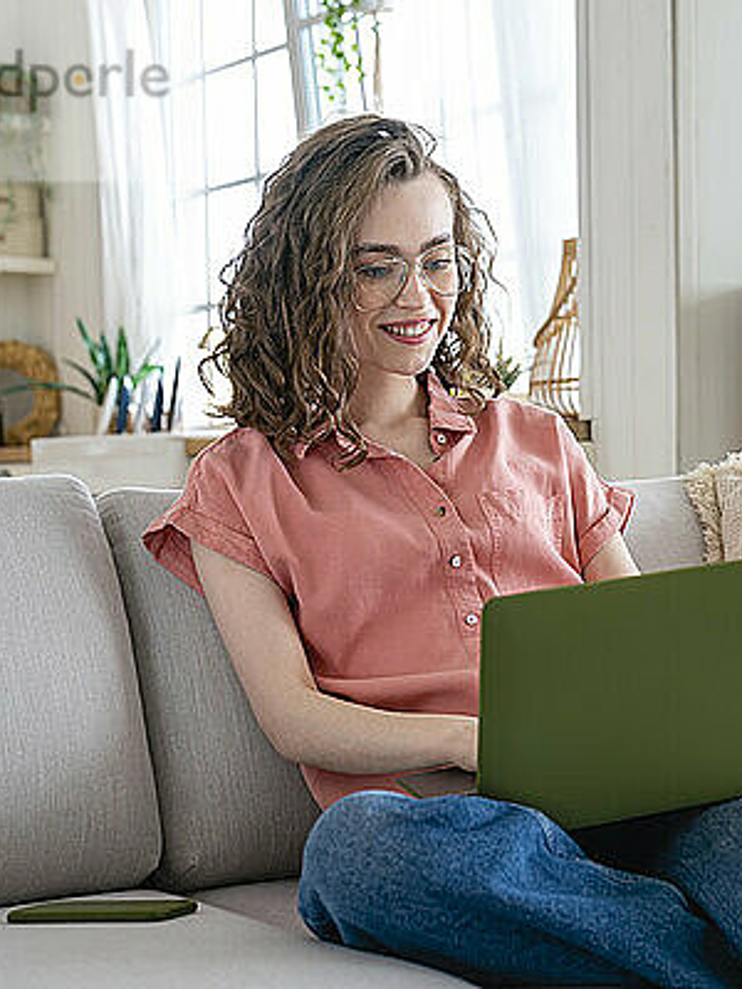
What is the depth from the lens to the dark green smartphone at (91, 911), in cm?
140.6
